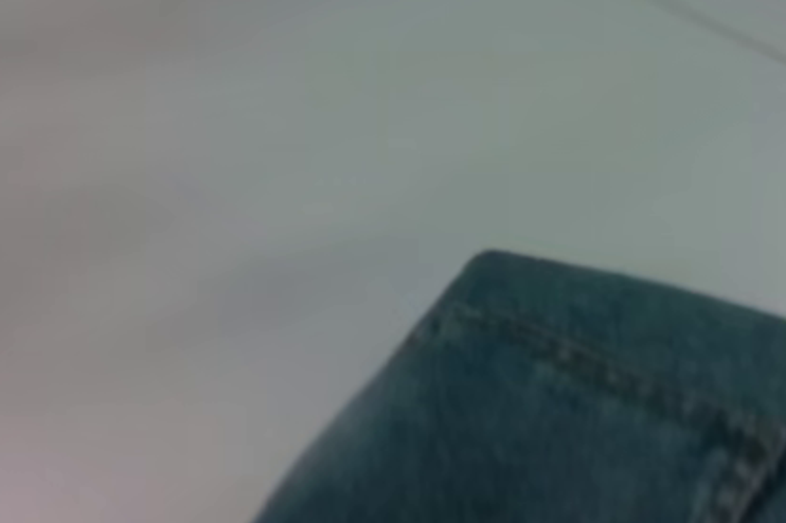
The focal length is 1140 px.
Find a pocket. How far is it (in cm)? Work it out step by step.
Pixel: (506, 463)
Endpoints: (313, 450), (783, 450)
Apparent span = 783 - 313 = 470 px
True span ~ 12.2 cm
Depth = focal length * true span / apparent span = 1140 * 12.2 / 470 = 29.6 cm
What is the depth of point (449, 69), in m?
0.51
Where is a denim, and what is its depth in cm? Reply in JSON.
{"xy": [578, 431], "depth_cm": 29.6}
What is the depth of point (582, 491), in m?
0.28
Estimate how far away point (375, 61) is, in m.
0.51
